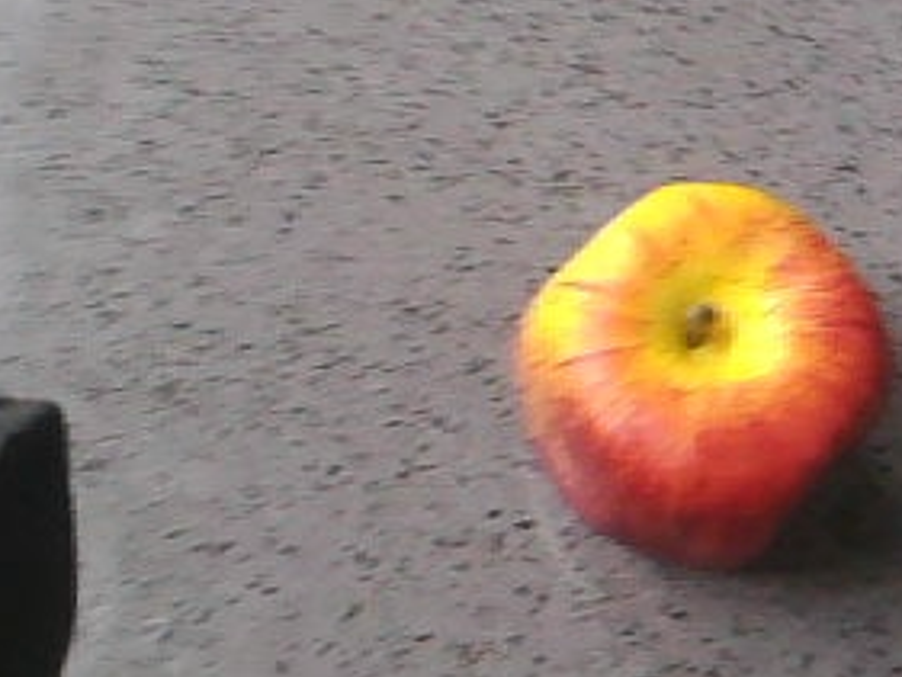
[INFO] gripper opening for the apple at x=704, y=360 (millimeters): 59
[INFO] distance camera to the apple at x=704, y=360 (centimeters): 28.3
